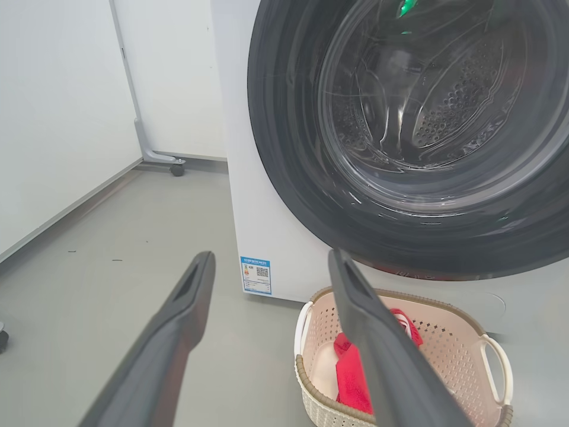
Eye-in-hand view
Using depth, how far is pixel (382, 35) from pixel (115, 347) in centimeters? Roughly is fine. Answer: about 69 cm
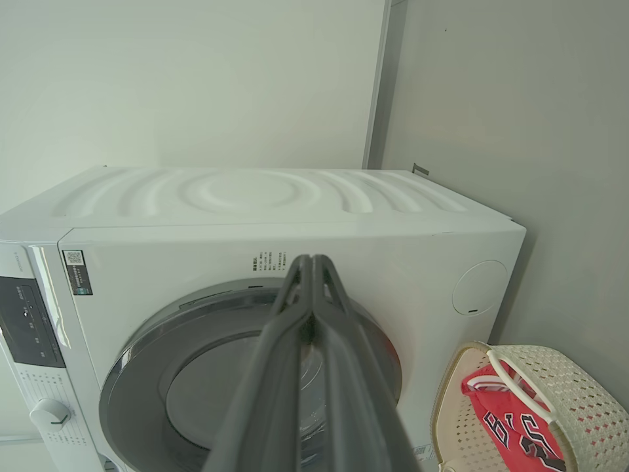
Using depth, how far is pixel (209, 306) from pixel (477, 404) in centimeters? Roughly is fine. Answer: about 44 cm
